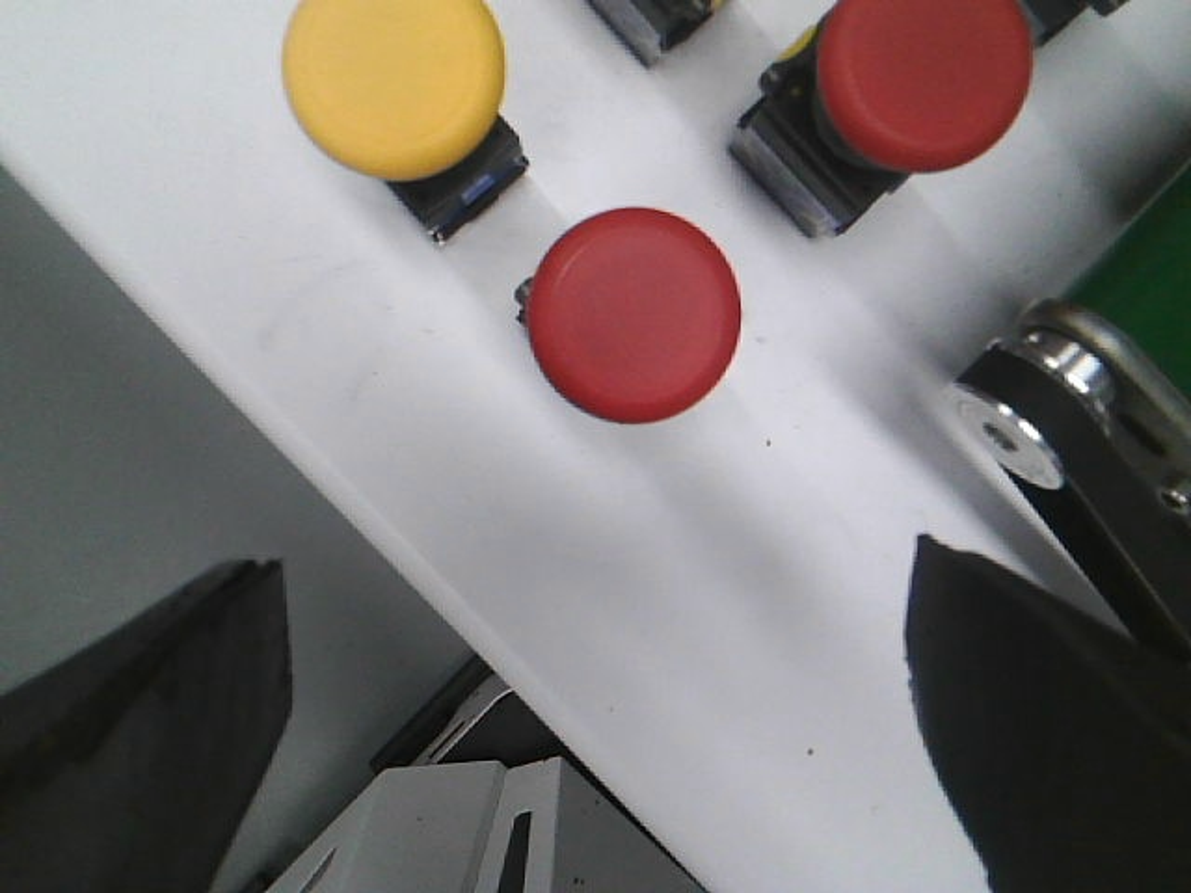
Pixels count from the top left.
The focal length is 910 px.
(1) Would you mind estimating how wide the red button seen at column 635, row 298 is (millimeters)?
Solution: about 38mm
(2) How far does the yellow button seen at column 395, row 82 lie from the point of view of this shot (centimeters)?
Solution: about 15.5cm
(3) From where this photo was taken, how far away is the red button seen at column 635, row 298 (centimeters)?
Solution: about 16.1cm
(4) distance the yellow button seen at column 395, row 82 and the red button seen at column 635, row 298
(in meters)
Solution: about 0.055m
